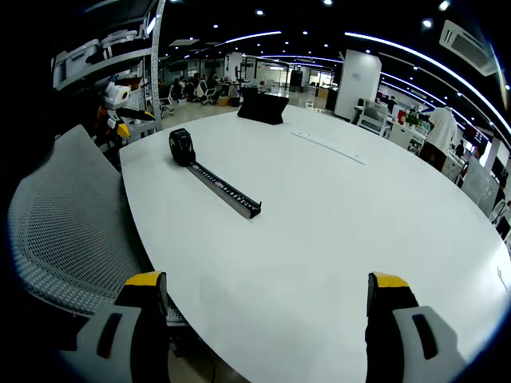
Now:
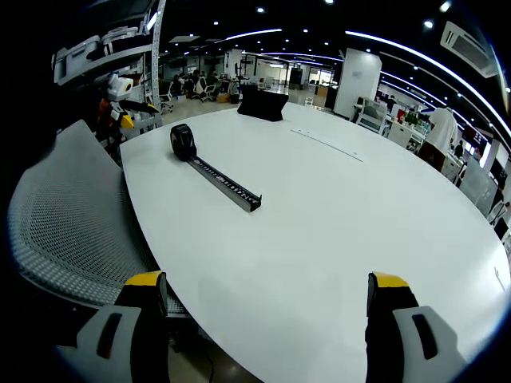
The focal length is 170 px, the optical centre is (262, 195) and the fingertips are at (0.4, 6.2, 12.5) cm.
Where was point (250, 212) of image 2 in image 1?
[250, 219]
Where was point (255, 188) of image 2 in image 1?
[255, 195]
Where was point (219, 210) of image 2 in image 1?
[218, 216]
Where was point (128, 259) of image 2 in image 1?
[125, 268]
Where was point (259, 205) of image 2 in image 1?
[258, 212]
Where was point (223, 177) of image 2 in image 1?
[222, 183]
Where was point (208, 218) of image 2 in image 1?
[207, 225]
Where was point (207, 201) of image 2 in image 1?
[205, 207]
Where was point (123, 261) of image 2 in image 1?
[121, 270]
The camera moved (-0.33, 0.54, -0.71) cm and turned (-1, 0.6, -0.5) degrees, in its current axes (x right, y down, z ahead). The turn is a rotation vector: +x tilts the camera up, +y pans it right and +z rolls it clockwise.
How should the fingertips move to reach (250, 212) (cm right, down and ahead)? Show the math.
Match in image 1: (250, 219)
Lens distortion: small
Corrected for the turn = (250, 219) rotated by (1, -0.6, 0.5) degrees = (248, 216)
Shift in y = 216 - 212 = 4 px, too small to triangulate
Depth: about 28.4 cm
Right of the camera: about -1.9 cm
Down from the camera: about 2.7 cm
Offset = (right, down, depth) - fingertips = (-1.9, 2.7, 28.4) - (0.4, 6.2, 12.5) = (-2.3, -3.5, 15.9) cm
Between the fingers? no
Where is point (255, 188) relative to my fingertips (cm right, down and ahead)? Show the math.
Match in image 1: (255, 195)
Lens distortion: small
Corrected for the turn = (255, 195) rotated by (1, -0.6, 0.5) degrees = (253, 192)
Shift in y = 192 - 188 = 4 px, too small to triangulate
Depth: about 33.5 cm
Right of the camera: about -1.2 cm
Down from the camera: about -1.4 cm
Offset = (right, down, depth) - fingertips = (-1.2, -1.4, 33.5) - (0.4, 6.2, 12.5) = (-1.6, -7.6, 21.0) cm
Between the fingers? no
